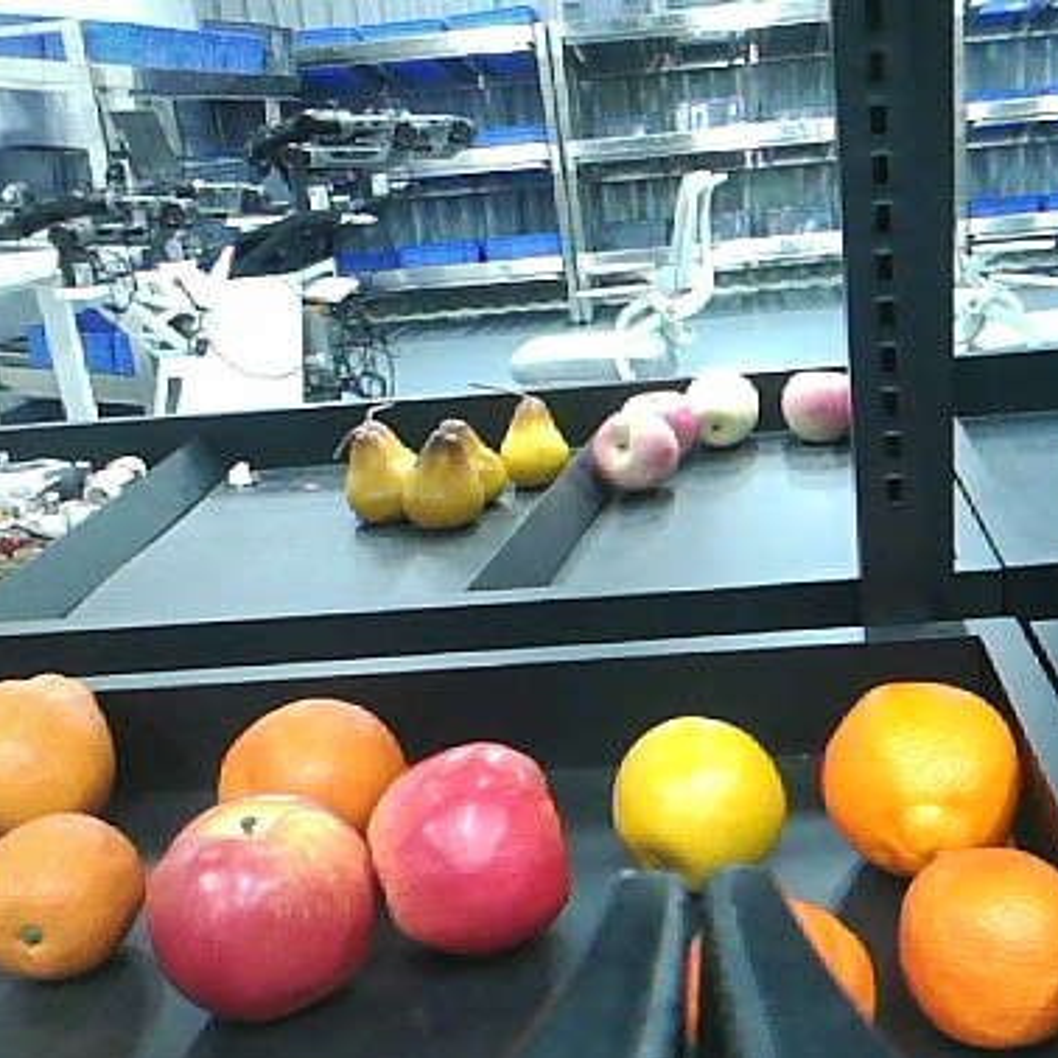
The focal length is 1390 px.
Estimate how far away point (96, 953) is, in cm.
64.1
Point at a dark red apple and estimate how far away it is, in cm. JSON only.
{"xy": [258, 897], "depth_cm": 57.0}
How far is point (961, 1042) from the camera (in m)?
0.55
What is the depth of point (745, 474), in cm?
140.2
